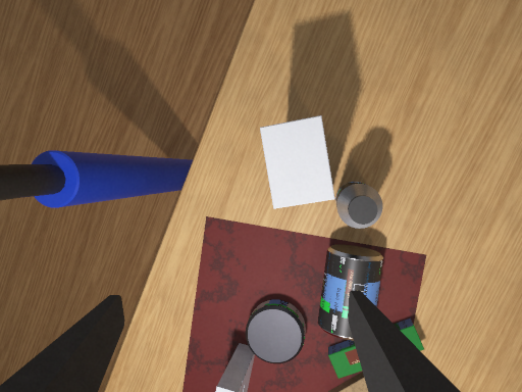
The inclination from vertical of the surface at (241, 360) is 0°.
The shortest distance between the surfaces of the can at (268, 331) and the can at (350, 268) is 2.4 cm.
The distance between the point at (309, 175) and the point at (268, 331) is 29.3 cm.
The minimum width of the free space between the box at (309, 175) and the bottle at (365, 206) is 0.8 cm.
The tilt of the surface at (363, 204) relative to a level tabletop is 0°.
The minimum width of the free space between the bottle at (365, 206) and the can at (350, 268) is 3.9 cm.
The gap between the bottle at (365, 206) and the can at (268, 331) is 15.2 cm.
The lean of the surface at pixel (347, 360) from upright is 90°.
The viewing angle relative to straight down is 10°.
